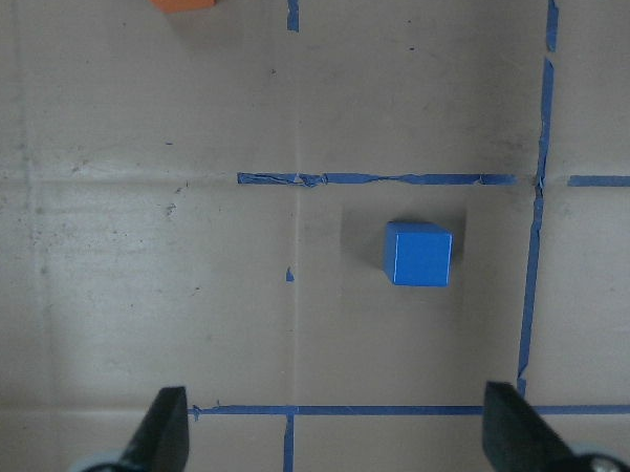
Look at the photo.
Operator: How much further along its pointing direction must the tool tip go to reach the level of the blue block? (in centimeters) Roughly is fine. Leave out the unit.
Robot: 26
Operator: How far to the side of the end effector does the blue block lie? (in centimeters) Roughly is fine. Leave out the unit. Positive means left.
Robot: -9
